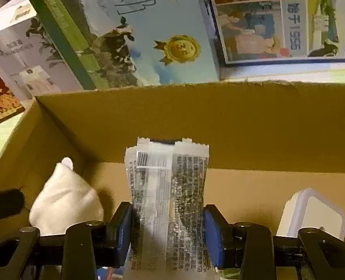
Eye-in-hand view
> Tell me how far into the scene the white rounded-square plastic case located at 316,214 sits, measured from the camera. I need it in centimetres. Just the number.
23
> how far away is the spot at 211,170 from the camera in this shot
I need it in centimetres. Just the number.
34
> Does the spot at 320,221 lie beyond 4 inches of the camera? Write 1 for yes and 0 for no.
1
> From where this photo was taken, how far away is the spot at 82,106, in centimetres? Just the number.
30
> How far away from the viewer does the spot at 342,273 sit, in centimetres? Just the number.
6
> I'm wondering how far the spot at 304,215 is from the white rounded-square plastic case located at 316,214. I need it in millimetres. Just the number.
13
